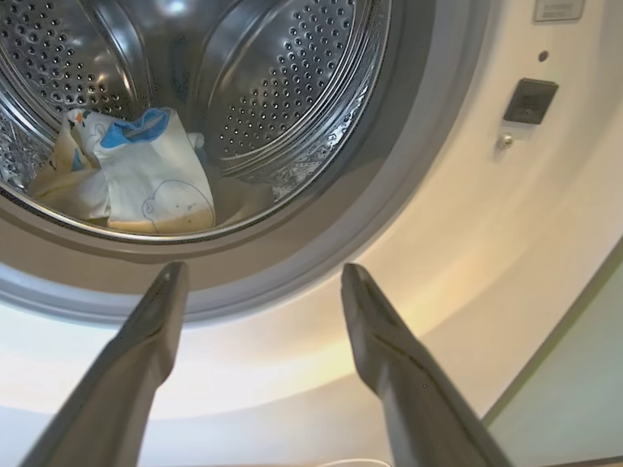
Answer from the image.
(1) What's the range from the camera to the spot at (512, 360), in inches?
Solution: Roughly 12.8 in
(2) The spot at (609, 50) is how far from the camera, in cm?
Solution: Roughly 19.4 cm
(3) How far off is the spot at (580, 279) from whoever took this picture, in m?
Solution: Roughly 0.280 m
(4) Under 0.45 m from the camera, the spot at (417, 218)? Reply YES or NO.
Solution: YES
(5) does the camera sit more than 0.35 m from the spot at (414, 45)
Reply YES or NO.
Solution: NO
